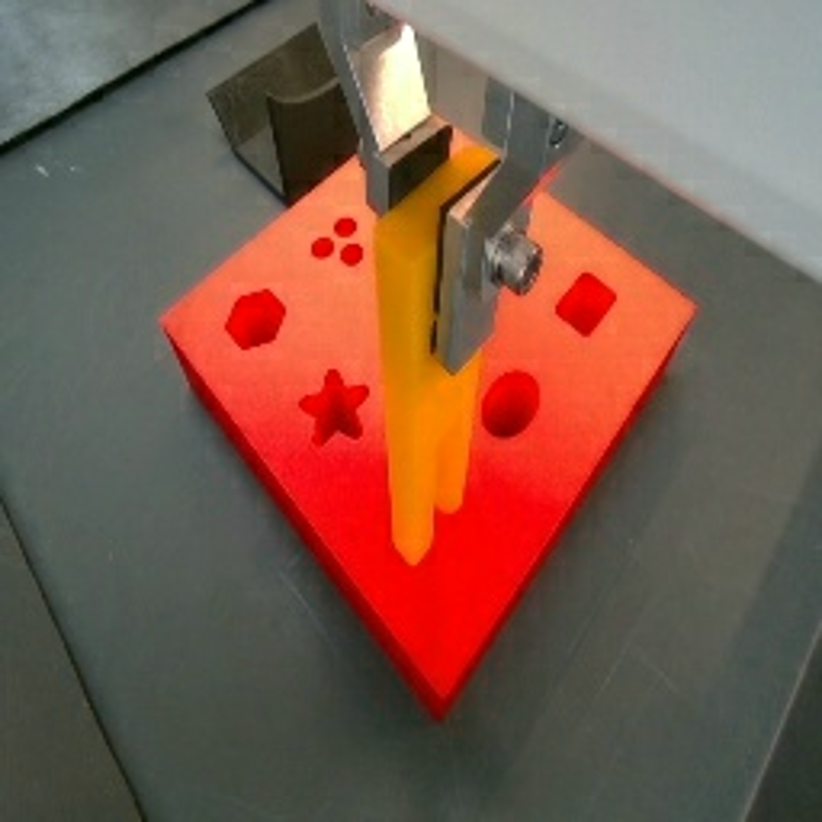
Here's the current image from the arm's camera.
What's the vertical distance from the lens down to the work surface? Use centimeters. 27.3
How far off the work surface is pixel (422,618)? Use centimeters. 4.8
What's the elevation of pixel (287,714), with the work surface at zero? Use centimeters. 0.0
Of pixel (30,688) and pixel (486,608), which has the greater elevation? pixel (486,608)
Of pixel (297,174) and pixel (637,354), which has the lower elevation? pixel (297,174)
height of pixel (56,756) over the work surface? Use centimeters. 2.4
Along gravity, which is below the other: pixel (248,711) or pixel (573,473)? pixel (248,711)
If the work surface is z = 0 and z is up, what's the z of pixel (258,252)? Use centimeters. 4.9
